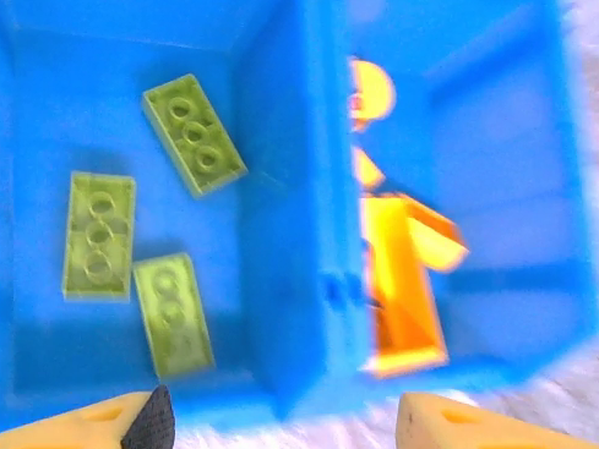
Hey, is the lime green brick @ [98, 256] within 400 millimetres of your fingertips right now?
yes
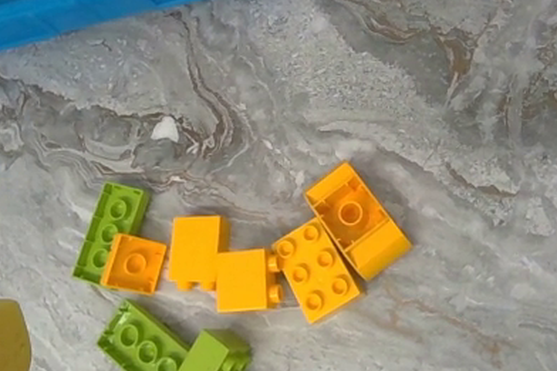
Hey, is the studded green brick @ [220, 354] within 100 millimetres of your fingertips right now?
no
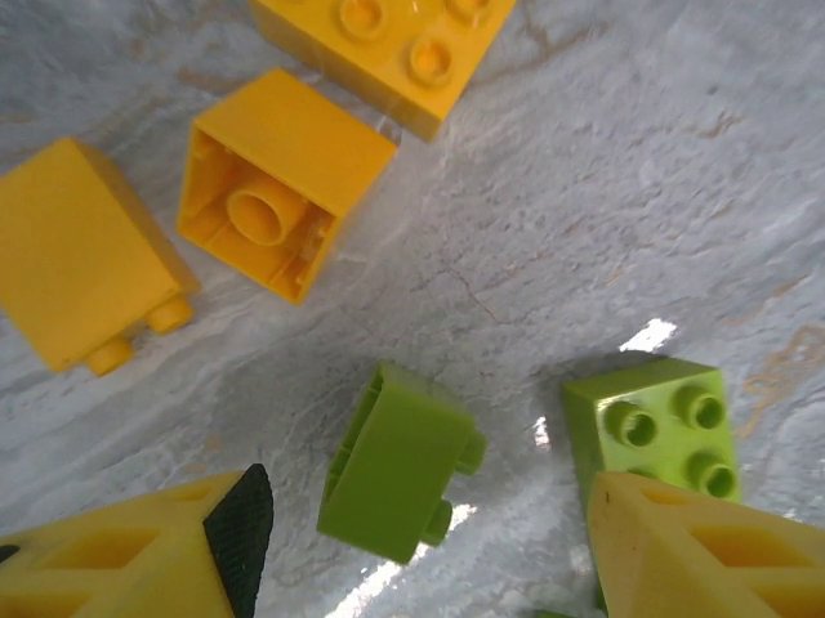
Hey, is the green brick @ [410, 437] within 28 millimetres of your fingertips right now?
yes
